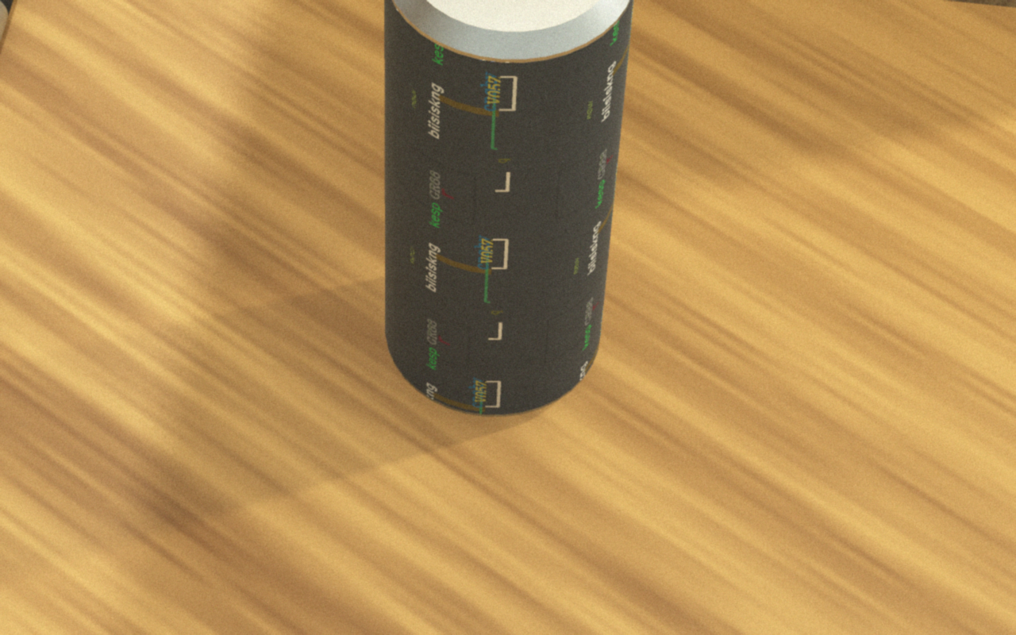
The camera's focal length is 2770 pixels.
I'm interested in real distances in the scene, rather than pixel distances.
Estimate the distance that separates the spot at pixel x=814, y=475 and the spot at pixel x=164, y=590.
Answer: 15.7 centimeters
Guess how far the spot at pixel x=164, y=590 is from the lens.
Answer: 63.9 centimeters
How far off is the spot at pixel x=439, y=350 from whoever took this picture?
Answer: 65.2 centimeters
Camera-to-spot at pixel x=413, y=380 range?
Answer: 66.9 centimeters
